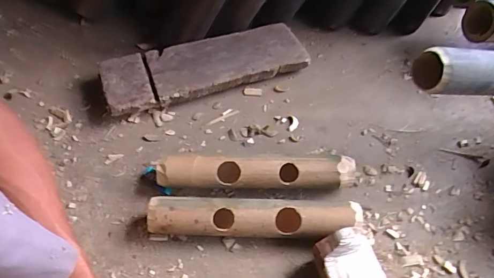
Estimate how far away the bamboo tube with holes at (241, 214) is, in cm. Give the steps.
Endpoints: (146, 214), (362, 221)
Physical size ≈ 28.9 cm
Size in the image = √((362 - 146)² + (221 - 214)²) = 216 px
Focal length ≈ 390 px
Distance from the camera = focal length · physical size / size in the image = 390 · 28.9 / 216 = 52.2 cm
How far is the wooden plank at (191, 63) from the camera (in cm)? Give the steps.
Endpoints: (103, 92), (305, 48)
Physical size ≈ 36.2 cm
Size in the image = √((305 - 103)² + (92 - 48)²) = 207 px
Distance from the camera = focal length · physical size / size in the image = 390 · 36.2 / 207 = 68.2 cm
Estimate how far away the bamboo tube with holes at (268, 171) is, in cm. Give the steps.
Endpoints: (155, 171), (355, 172)
Physical size ≈ 27.9 cm
Size in the image = √((355 - 155)² + (172 - 171)²) = 200 px
Distance from the camera = focal length · physical size / size in the image = 390 · 27.9 / 200 = 54.4 cm
